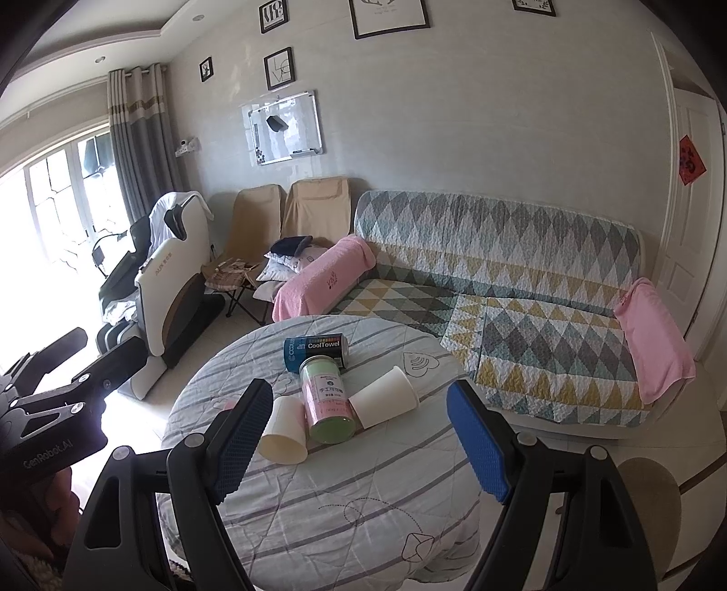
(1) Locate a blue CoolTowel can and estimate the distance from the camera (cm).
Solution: (316, 349), 49cm
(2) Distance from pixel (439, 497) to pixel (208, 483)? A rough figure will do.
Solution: Straight line: 34cm.
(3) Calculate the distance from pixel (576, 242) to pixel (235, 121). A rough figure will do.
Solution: 239cm
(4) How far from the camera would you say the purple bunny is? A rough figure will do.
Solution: I'd need a view that shows the purple bunny, and this one doesn't.
